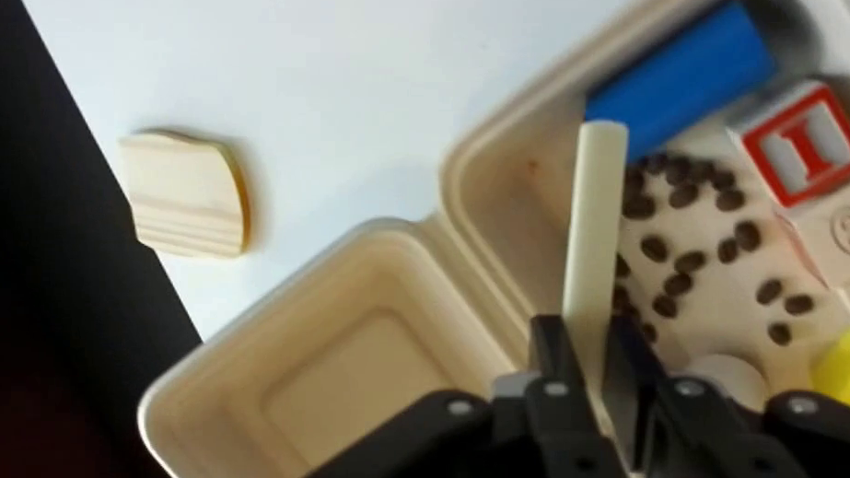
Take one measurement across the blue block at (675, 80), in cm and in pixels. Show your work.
Real span ≈ 2.9 cm
Edge pixels: (655, 47), (700, 120)
Span in pixels = √((700 − 655)² + (120 − 47)²) = 86 px
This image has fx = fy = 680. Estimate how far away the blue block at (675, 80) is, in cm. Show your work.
Depth = focal length × real span ÷ span in pixels = 680 × 2.9 ÷ 86 = 22.9 cm
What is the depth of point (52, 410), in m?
0.823
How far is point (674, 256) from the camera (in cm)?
28.3
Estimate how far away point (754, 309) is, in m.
0.285
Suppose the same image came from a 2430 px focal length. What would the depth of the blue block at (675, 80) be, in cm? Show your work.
Depth = focal length × real span ÷ span in pixels = 2430 × 2.9 ÷ 86 = 81.9 cm
